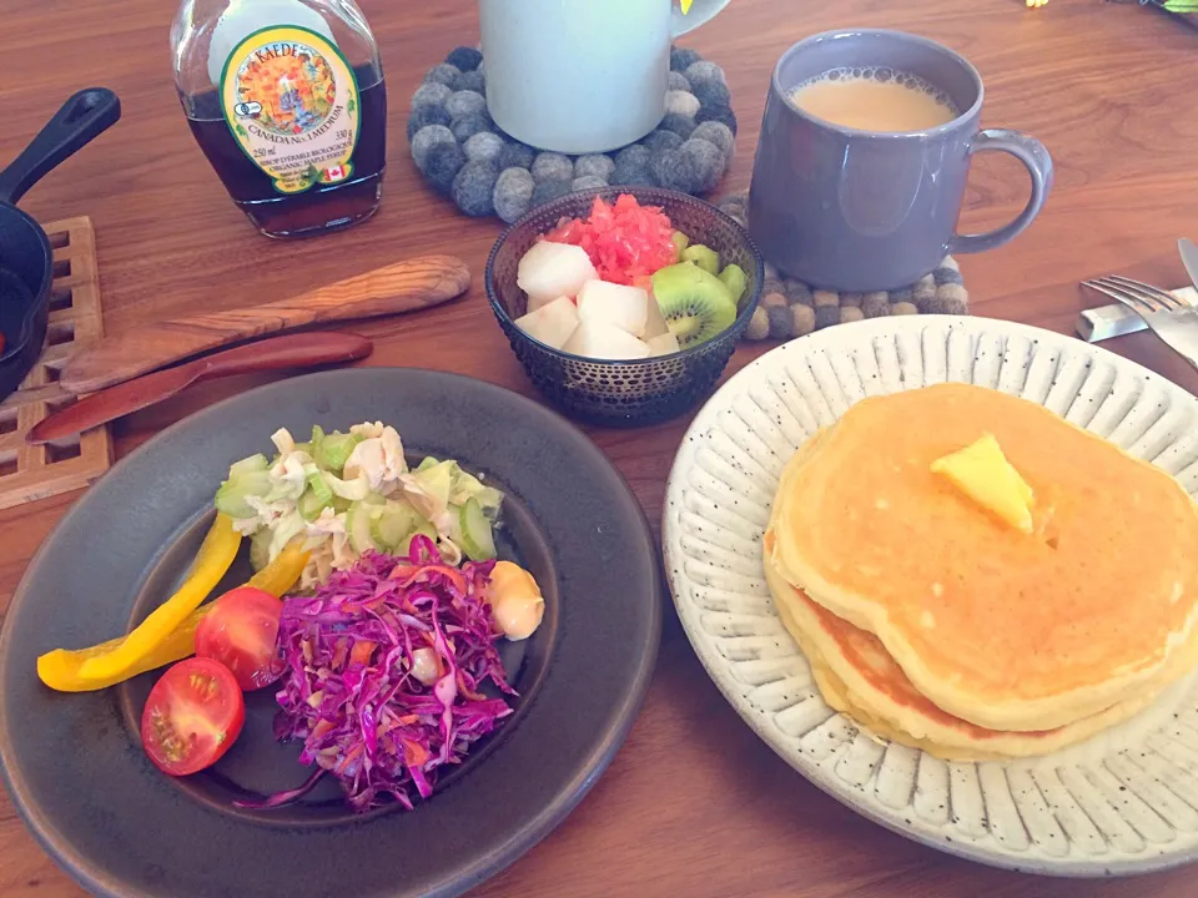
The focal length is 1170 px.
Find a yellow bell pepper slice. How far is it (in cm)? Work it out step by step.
Location: (172, 646)
Edge pixels: (50, 686), (307, 561)
Size in the image = sqrt((307 - 50)^2 + (686 - 561)^2) = 286 px
Real size ≈ 10.0 cm
Distance = focal length * real size / size in the image = 1170 * 10.0 / 286 = 40.9 cm
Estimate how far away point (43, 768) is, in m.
0.376
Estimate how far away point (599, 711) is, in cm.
38.1
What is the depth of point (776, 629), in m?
0.406
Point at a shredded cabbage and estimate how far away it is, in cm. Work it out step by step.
Location: (388, 674)
Edge pixels: (278, 806), (443, 561)
Size in the image = sqrt((443 - 278)^2 + (806 - 561)^2) = 295 px
Real size ≈ 10.2 cm
Distance = focal length * real size / size in the image = 1170 * 10.2 / 295 = 40.5 cm
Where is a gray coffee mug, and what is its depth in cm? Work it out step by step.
Location: (874, 173)
Edge pixels: (749, 216), (1023, 134)
Size in the image = sqrt((1023 - 749)^2 + (216 - 134)^2) = 286 px
Real size ≈ 12.2 cm
Distance = focal length * real size / size in the image = 1170 * 12.2 / 286 = 49.9 cm
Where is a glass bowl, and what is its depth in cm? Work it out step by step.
Location: (623, 377)
Edge pixels: (513, 347), (763, 280)
Size in the image = sqrt((763 - 513)^2 + (347 - 280)^2) = 259 px
Real size ≈ 10.6 cm
Distance = focal length * real size / size in the image = 1170 * 10.6 / 259 = 47.9 cm
